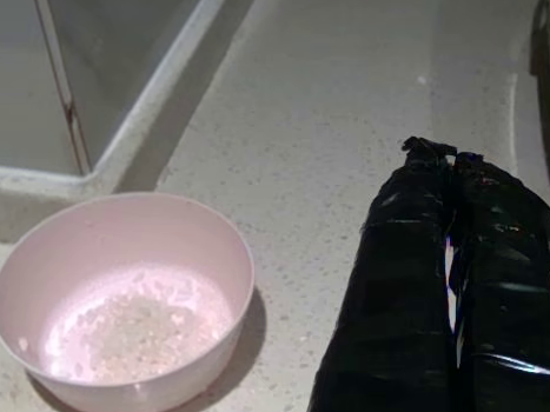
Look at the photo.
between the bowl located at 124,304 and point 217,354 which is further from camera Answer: The bowl located at 124,304
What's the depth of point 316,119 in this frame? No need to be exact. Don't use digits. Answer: Fifty-seven centimetres
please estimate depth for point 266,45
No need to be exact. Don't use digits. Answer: Sixty-four centimetres
